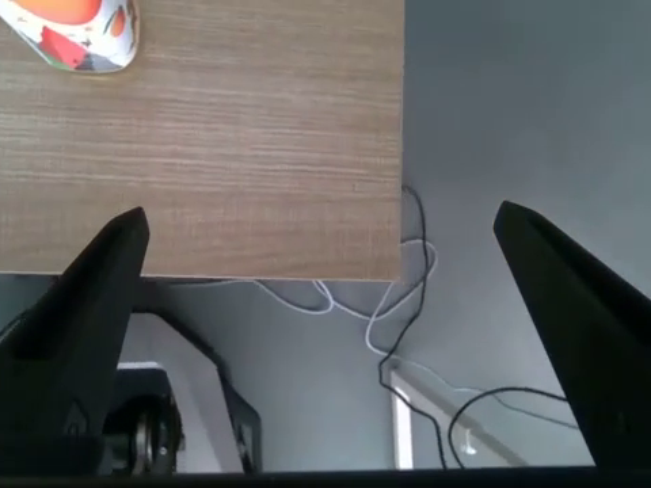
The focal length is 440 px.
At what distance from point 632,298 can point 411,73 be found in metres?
1.132

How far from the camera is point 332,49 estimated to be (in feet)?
1.030

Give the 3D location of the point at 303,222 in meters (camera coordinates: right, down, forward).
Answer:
(-0.016, -0.014, 0.307)

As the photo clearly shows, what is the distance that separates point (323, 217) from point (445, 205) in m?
0.866

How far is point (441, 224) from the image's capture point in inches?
43.93

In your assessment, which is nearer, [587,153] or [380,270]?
[380,270]

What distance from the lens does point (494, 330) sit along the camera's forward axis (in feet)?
3.652

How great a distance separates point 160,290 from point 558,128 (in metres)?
1.064

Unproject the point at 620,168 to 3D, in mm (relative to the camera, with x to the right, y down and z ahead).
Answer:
(755, -194, 1215)

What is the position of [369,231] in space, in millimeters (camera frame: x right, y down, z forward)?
(30, -9, 316)

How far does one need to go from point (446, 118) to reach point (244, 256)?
0.964 m

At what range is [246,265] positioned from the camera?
0.299m

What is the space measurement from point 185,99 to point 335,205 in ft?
0.410

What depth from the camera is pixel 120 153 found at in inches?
11.18

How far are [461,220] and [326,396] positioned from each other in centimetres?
53.4

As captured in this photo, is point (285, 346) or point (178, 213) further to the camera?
point (285, 346)

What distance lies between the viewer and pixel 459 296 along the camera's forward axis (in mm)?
1106

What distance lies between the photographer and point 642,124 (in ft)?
4.037

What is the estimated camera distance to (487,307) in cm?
111.6

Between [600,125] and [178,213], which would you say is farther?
[600,125]

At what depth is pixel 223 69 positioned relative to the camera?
29.9 cm
